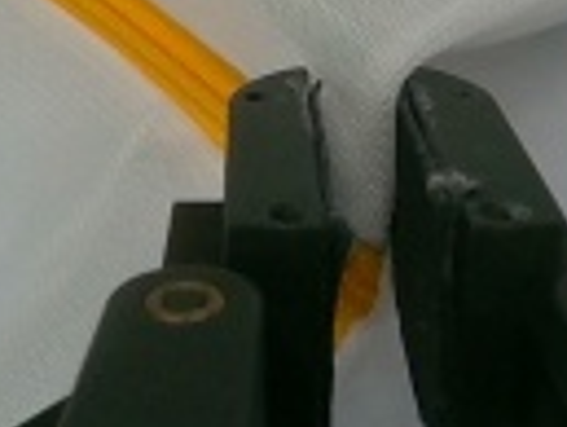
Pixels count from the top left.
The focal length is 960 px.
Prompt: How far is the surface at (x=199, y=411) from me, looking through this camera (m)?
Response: Around 0.061 m.

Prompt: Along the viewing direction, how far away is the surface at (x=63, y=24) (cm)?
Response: I'd say 15.5 cm.

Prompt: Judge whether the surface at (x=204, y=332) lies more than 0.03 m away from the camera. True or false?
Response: true

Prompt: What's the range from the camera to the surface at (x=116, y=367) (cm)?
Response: Roughly 6.5 cm from the viewpoint.

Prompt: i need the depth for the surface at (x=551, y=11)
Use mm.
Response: Estimated at 116 mm.

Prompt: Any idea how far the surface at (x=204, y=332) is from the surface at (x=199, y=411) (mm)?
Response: About 8 mm, straight-line.

